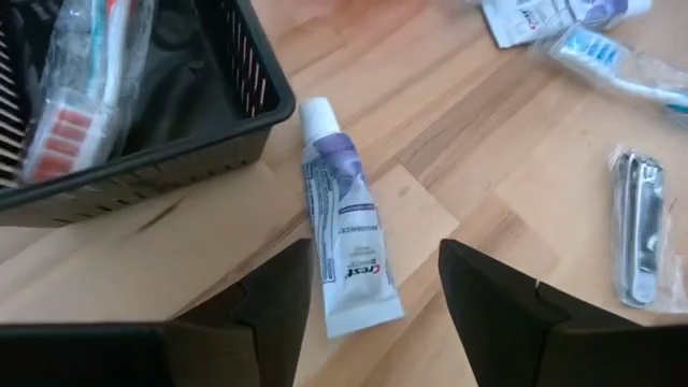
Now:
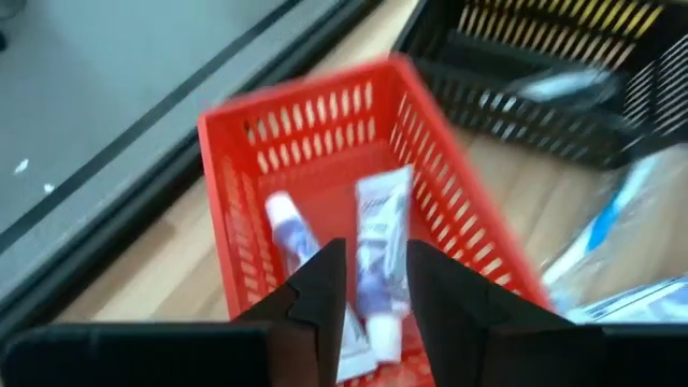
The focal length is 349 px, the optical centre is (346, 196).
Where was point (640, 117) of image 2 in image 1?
out of view
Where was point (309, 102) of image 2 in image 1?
out of view
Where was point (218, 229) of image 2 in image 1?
out of view
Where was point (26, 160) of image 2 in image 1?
out of view
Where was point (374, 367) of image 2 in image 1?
out of view
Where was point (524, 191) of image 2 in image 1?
out of view
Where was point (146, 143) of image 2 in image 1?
out of view
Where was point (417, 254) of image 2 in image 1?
on the gripper
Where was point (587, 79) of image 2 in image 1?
out of view
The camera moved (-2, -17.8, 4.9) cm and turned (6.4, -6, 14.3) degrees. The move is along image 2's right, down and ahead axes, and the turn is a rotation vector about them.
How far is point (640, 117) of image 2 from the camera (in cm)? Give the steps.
Same point in image 1: out of view, so can't triangulate
Depth ≈ 20.5 cm
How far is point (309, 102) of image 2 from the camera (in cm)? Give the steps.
Same point in image 1: out of view, so can't triangulate
Depth ≈ 19.5 cm
